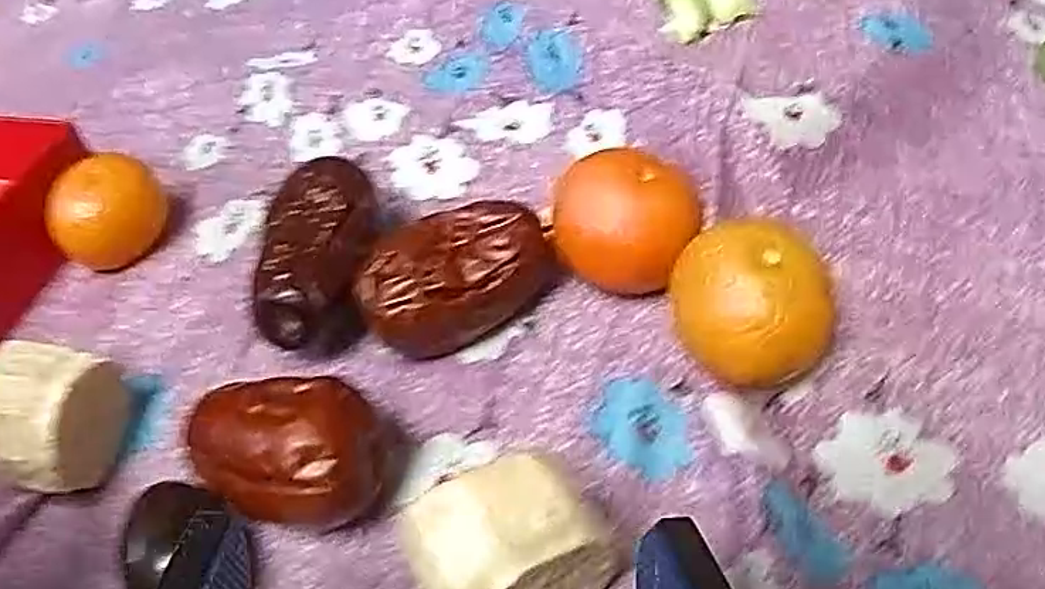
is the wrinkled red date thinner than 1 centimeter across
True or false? false
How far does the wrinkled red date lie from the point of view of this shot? 15.9 centimeters
